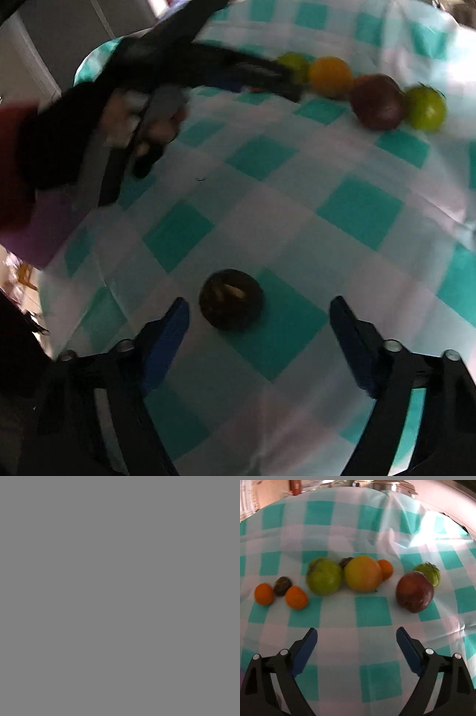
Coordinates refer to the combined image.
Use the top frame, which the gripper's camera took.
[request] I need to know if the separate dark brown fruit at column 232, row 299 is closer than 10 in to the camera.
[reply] yes
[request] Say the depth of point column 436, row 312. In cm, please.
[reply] That's 10.3 cm.
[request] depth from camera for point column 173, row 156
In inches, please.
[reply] About 10.9 in.
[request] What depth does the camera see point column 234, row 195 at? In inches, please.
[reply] It's about 8.2 in away.
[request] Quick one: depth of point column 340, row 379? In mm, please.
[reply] The depth is 108 mm.
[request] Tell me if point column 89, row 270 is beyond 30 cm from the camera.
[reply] no
